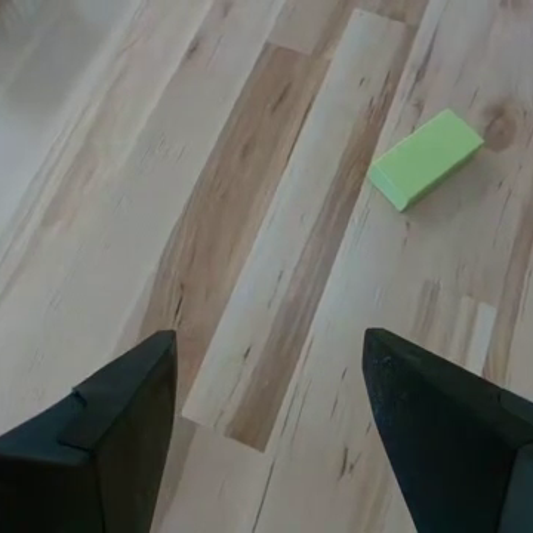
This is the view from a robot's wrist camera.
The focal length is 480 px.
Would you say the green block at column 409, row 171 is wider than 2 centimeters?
Yes.
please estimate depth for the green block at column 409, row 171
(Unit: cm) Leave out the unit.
26.1
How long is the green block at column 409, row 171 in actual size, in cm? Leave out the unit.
6.2
